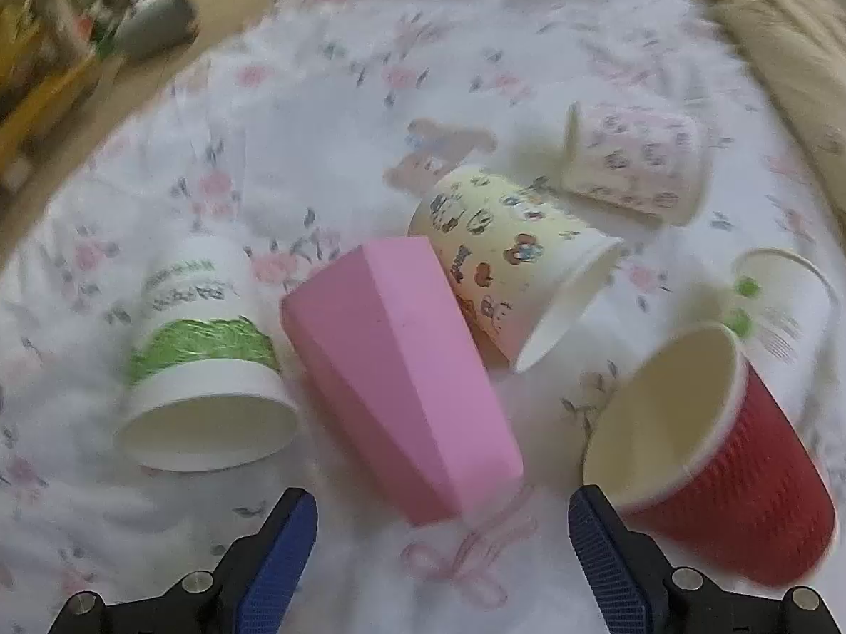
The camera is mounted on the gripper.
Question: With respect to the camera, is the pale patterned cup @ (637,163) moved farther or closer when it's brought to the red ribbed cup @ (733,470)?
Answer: closer

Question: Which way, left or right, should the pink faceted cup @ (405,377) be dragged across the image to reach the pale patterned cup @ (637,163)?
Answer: right

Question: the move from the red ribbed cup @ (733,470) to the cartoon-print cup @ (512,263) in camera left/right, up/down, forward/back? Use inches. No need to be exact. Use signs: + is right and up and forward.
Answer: [-3, 3, 1]

